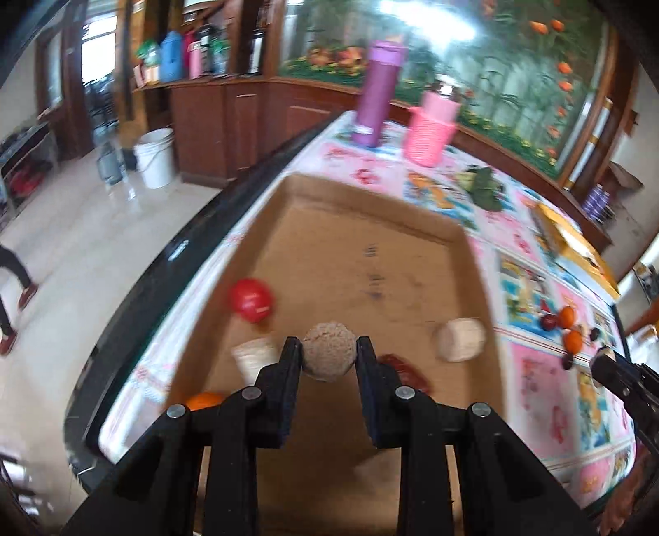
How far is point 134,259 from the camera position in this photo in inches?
41.70

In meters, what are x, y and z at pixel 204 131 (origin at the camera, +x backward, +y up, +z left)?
(-1.174, 0.853, 0.719)

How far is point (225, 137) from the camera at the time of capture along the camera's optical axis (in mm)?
1207

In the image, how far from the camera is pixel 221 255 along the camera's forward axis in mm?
216

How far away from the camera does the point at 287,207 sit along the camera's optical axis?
270 mm

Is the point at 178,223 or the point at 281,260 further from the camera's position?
the point at 178,223

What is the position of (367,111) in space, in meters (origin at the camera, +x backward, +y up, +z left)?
(-0.385, 0.302, -0.071)

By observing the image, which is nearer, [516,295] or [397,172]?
[516,295]

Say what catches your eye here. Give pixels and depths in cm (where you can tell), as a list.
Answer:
- cardboard tray (363, 256): 24.2 cm
- red fruit (251, 300): 16.4 cm
- round tan fruit (330, 351): 11.3 cm
- orange (204, 400): 11.8 cm
- dark red date (406, 371)

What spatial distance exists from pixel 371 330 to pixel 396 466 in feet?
0.345

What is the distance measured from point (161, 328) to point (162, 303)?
2.3 centimetres

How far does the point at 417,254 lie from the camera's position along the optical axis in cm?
26.0

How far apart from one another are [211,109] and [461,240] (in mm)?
1430

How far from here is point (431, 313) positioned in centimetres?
21.3

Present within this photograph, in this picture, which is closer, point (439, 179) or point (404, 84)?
point (439, 179)

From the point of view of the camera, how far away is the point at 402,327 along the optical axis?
0.197 metres

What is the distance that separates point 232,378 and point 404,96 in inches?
54.59

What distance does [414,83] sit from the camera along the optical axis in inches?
38.08
